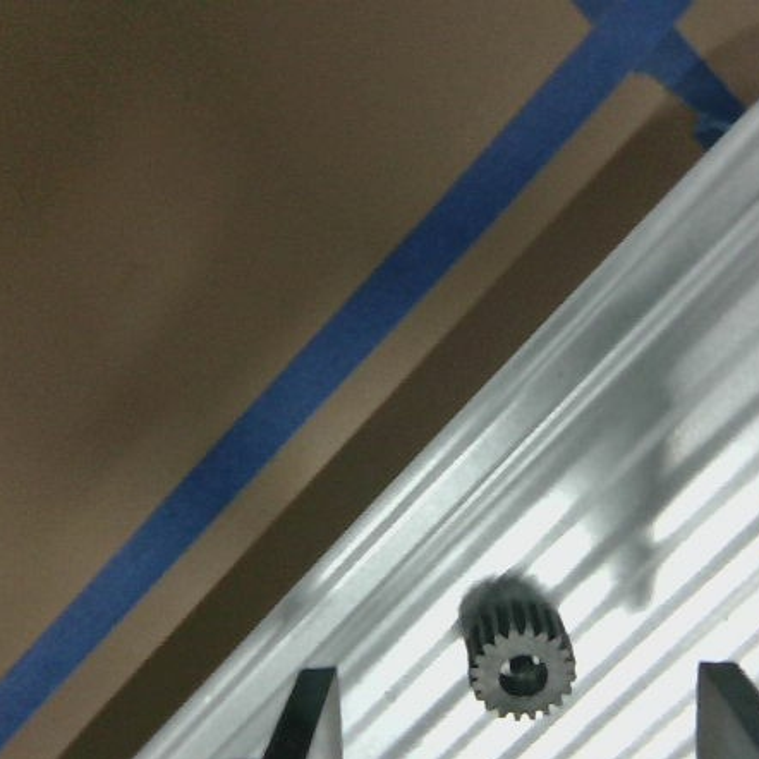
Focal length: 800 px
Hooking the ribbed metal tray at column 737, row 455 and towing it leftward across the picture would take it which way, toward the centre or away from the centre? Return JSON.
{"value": "toward the centre"}
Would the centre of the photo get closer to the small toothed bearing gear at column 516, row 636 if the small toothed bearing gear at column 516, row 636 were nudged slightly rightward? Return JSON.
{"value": "no"}
